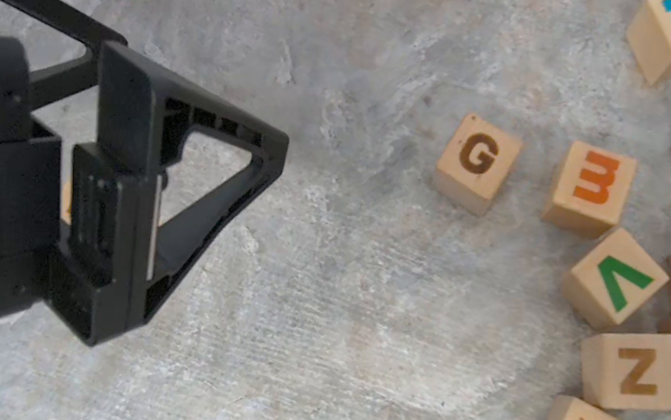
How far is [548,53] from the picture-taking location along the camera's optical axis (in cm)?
29.6

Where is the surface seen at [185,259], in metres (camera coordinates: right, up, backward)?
(-0.044, -0.014, -0.164)

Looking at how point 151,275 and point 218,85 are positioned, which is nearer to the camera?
point 151,275

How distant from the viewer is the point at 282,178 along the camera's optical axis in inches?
11.89

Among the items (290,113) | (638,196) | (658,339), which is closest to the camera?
(658,339)

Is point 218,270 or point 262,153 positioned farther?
point 218,270

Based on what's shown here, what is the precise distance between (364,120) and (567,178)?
10.9 centimetres

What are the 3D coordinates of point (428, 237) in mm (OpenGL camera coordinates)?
(47, -14, -281)

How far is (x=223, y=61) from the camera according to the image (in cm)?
32.6

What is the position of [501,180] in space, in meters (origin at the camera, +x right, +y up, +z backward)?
(0.076, 0.012, -0.253)

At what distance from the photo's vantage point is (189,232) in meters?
0.170

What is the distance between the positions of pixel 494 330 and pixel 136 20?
0.848 ft

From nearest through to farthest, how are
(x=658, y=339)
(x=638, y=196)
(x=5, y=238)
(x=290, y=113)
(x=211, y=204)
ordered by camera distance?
(x=5, y=238) → (x=211, y=204) → (x=658, y=339) → (x=638, y=196) → (x=290, y=113)

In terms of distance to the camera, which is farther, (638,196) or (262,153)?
(638,196)

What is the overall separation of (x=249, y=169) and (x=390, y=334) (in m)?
0.121

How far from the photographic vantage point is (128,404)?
0.284 m

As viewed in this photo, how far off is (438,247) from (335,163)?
6.9cm

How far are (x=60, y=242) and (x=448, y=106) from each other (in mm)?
207

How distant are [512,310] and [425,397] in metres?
0.059

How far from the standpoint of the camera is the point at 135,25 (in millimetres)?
340

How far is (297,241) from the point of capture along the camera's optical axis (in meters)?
0.292

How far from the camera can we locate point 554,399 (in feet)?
0.810

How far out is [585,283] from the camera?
23.5cm
